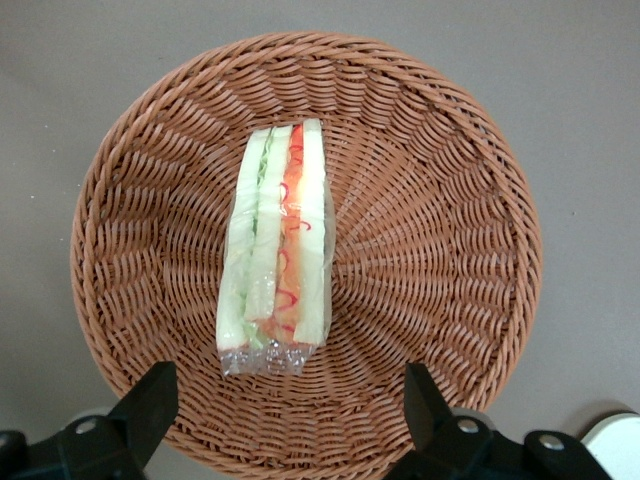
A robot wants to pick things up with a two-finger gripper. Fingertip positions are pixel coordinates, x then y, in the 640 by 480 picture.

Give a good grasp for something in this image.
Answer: [[192, 269], [361, 263]]

